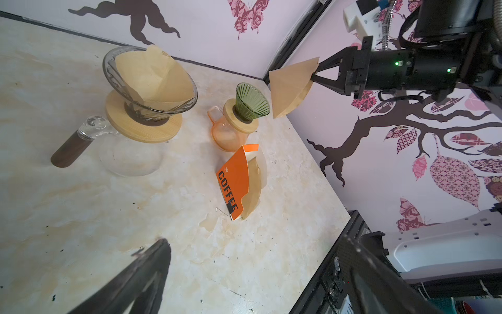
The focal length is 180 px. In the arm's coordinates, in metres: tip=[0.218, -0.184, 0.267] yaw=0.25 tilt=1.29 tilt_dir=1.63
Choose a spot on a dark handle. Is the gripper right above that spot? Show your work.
Dark handle: pixel (70, 152)
Spot straight below the gripper: (154, 300)
Gap right in the image ≈ -0.166 m
Gap up in the image ≈ 0.133 m
Image right, in the arm's axes = (cos(yaw), sin(yaw)) = (cos(0.25), sin(0.25)) = (0.969, 0.247)
Image up, in the arm's axes = (-sin(yaw), cos(yaw)) = (-0.247, 0.969)
Move = gap right × image right + gap up × image up = -0.166 × (0.969, 0.247) + 0.133 × (-0.247, 0.969) = (-0.194, 0.088) m
Goal = tip + move = (0.218, -0.184) + (-0.194, 0.088) = (0.024, -0.096) m
Distance to move = √((-0.194)² + 0.088²) = 0.213 m
Lined up (within 0.02 m)? 0.213 ≥ 0.02, so no
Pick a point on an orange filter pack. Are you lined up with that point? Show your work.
Orange filter pack: pixel (233, 181)
Spot straight below the gripper: (154, 300)
Gap right in the image ≈ 0.085 m
Gap up in the image ≈ 0.189 m
Image right, in the arm's axes = (cos(yaw), sin(yaw)) = (cos(0.25), sin(0.25)) = (0.969, 0.247)
Image up, in the arm's axes = (-sin(yaw), cos(yaw)) = (-0.247, 0.969)
Move = gap right × image right + gap up × image up = 0.085 × (0.969, 0.247) + 0.189 × (-0.247, 0.969) = (0.036, 0.204) m
Goal = tip + move = (0.218, -0.184) + (0.036, 0.204) = (0.254, 0.020) m
Distance to move = √(0.036² + 0.204²) = 0.207 m
Lined up (within 0.02 m)? 0.207 ≥ 0.02, so no
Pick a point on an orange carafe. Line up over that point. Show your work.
Orange carafe: pixel (227, 136)
Spot straight below the gripper: (154, 300)
Gap right in the image ≈ 0.059 m
Gap up in the image ≈ 0.311 m
Image right, in the arm's axes = (cos(yaw), sin(yaw)) = (cos(0.25), sin(0.25)) = (0.969, 0.247)
Image up, in the arm's axes = (-sin(yaw), cos(yaw)) = (-0.247, 0.969)
Move = gap right × image right + gap up × image up = 0.059 × (0.969, 0.247) + 0.311 × (-0.247, 0.969) = (-0.020, 0.316) m
Goal = tip + move = (0.218, -0.184) + (-0.020, 0.316) = (0.198, 0.132) m
Distance to move = √((-0.020)² + 0.316²) = 0.317 m
Lined up to begin with (within 0.02 m)? 0.317 ≥ 0.02, so no
